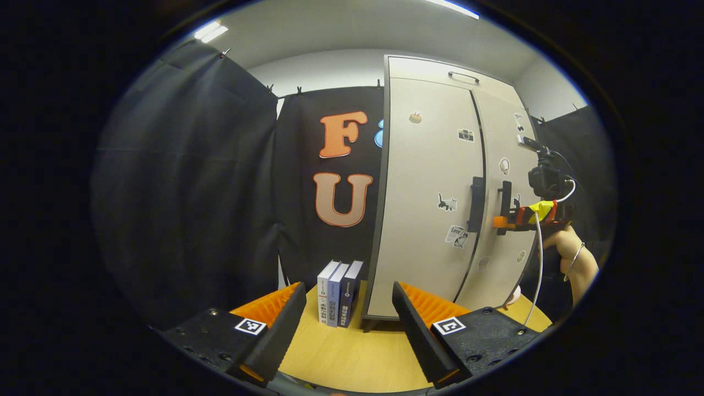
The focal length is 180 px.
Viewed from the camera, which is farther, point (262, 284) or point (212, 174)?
point (262, 284)

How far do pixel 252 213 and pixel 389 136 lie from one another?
815 millimetres

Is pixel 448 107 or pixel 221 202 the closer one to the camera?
pixel 448 107

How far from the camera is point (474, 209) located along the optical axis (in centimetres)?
33.6

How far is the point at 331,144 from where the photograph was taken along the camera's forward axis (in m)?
0.938

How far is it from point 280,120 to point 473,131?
3.528ft

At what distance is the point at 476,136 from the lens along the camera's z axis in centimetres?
35.3

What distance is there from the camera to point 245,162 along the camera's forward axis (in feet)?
2.489

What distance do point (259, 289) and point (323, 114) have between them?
4.191 feet

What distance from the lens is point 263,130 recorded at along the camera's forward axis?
863 mm

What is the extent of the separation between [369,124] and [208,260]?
3.630 feet

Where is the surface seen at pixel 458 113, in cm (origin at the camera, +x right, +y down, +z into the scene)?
(30.0, -27.3, 35.9)

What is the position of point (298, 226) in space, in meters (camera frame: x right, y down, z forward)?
(-0.299, 0.176, 1.002)

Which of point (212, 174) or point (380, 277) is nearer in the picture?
point (380, 277)

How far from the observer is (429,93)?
371 mm

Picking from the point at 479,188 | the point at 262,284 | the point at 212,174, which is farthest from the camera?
the point at 262,284

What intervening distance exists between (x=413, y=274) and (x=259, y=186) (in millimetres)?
890

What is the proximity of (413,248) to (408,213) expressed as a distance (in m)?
0.101

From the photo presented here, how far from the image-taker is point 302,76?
3.203ft

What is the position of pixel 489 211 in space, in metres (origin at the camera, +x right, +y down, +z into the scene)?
(0.345, 0.030, 0.331)

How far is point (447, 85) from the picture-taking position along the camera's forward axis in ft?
1.179

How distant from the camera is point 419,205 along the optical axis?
39.0cm

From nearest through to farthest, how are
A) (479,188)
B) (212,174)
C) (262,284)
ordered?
(479,188) → (212,174) → (262,284)
